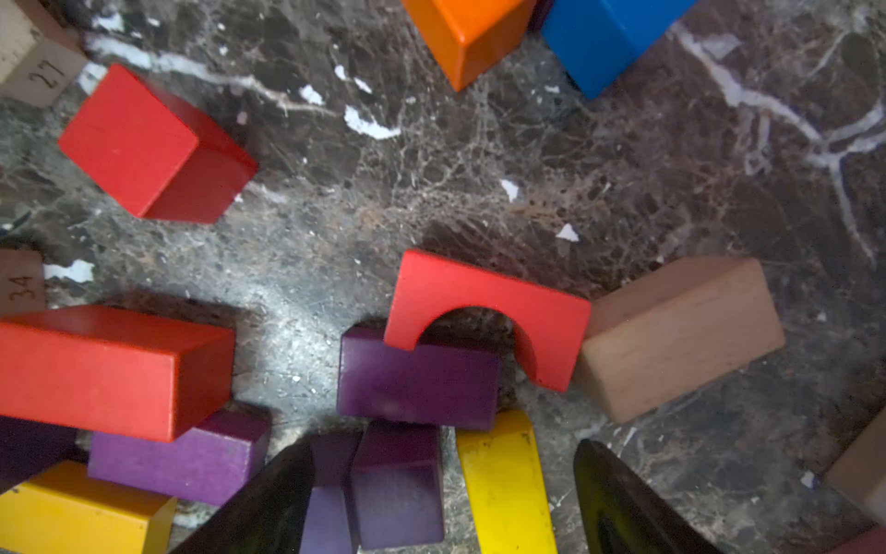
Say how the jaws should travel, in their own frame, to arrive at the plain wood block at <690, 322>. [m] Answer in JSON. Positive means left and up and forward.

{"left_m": -0.079, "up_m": 0.034, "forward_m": 0.021}

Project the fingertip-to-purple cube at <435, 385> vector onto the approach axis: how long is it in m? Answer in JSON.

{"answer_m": 0.023}

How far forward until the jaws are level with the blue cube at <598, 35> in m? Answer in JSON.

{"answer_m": 0.053}

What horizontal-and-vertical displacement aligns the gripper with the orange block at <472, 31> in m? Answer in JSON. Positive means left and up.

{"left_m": -0.008, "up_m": 0.108}

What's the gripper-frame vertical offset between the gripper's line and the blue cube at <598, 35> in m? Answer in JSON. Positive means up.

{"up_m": 0.109}

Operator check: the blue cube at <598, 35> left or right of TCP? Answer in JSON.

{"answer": "right"}

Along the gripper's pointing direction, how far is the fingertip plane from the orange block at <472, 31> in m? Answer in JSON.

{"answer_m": 0.045}

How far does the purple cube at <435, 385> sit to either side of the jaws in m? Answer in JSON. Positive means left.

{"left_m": 0.002}

